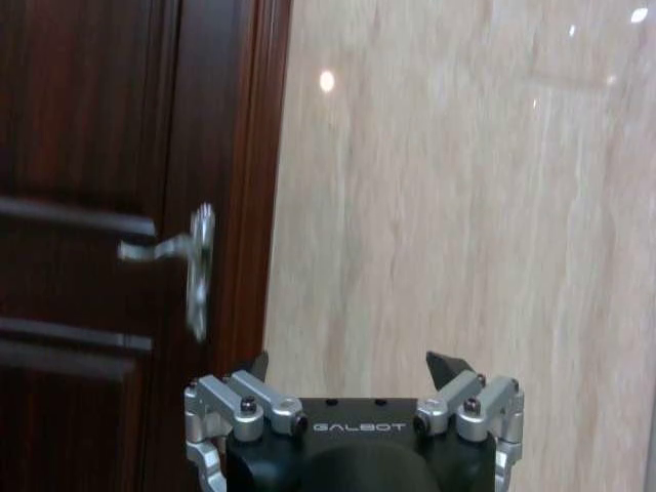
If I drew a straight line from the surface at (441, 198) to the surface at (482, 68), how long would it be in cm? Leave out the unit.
12.9
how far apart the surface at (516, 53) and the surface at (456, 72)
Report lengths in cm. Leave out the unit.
7.5
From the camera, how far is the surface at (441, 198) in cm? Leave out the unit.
40.6
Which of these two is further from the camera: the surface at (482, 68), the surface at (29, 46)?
surface at (29, 46)
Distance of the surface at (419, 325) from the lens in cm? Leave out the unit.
40.8
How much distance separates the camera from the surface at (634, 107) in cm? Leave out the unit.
40.4
